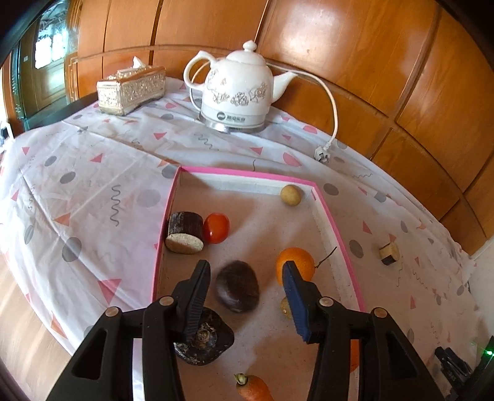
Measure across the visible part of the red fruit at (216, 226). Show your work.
Physical span ≈ 2.9 cm
Edge pixels: (216, 212), (216, 243)
Span in the image = 243 - 212 = 31 px
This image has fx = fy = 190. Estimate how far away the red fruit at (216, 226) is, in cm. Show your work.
Distance from the camera = focal length · physical span / span in the image = 190 · 2.9 / 31 = 17.8 cm
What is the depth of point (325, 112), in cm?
38.9
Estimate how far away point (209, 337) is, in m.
0.110
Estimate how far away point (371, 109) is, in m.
0.329
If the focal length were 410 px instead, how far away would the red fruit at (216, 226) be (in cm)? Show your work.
Distance from the camera = focal length · physical span / span in the image = 410 · 2.9 / 31 = 38.4 cm
